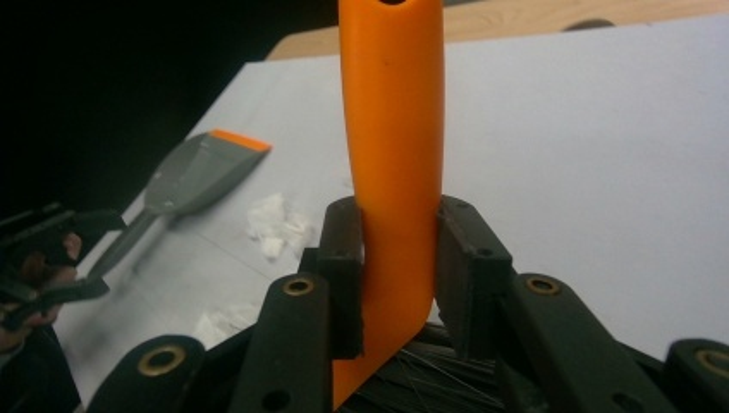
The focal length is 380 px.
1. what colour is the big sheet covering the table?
white, a bit greyish
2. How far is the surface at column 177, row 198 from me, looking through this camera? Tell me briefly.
It's about 512 millimetres away.
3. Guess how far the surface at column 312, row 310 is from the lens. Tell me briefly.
The surface at column 312, row 310 sits about 64 millimetres away.
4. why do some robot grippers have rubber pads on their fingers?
the rubber adds friction so objects are less likely to slip out.
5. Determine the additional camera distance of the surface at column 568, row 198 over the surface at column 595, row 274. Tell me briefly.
That's about 31 millimetres.
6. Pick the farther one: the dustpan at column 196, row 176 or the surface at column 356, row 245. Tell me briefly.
The dustpan at column 196, row 176 is the farther one.
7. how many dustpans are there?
just one
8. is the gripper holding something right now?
yes, it has something clamped between its jaws.
